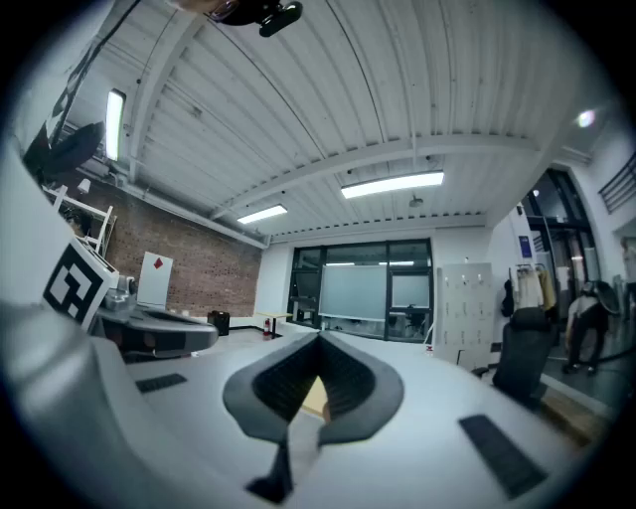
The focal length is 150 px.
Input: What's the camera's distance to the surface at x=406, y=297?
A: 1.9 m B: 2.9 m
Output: B: 2.9 m
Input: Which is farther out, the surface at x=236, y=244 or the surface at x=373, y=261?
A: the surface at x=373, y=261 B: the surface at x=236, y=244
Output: B: the surface at x=236, y=244
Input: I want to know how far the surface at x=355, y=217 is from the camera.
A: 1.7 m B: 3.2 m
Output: B: 3.2 m
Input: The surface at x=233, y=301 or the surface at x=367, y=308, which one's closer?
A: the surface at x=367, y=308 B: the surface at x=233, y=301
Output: A: the surface at x=367, y=308
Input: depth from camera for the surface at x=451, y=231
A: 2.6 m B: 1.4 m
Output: A: 2.6 m
